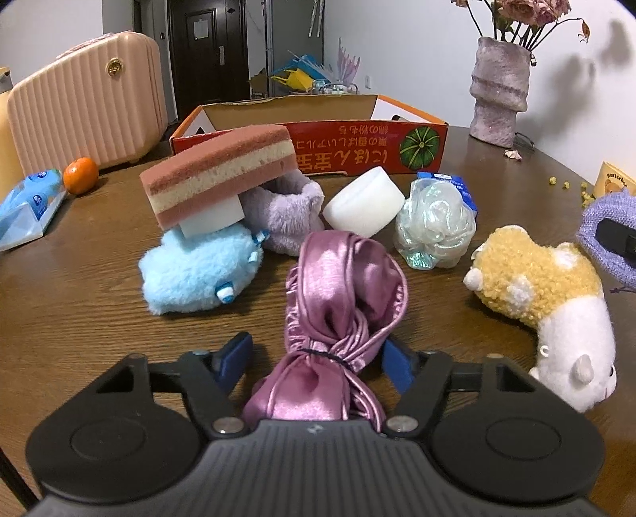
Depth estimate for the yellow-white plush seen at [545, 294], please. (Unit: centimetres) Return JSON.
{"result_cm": 14.3}
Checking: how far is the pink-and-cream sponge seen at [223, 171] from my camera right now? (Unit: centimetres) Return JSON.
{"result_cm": 16.9}
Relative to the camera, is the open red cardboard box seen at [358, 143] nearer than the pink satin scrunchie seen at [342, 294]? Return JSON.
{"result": false}
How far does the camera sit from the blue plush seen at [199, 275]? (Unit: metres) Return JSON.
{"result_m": 0.169}
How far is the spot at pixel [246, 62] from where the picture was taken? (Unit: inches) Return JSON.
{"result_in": 145.8}
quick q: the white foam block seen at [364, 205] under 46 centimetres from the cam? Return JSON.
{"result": true}
